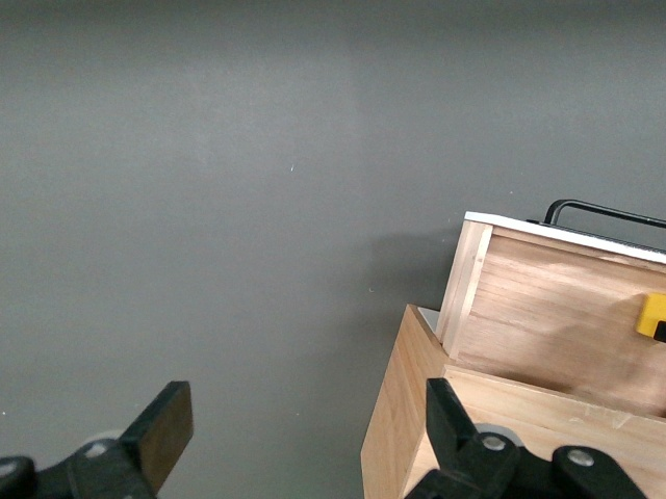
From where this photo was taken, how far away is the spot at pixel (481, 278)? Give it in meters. 0.460 m
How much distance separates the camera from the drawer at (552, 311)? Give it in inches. 18.3 in
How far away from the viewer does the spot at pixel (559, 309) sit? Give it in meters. 0.463 m
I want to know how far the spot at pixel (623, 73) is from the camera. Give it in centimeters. 53.5 cm
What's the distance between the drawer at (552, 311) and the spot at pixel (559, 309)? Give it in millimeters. 9 mm
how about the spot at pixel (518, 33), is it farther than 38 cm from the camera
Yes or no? yes
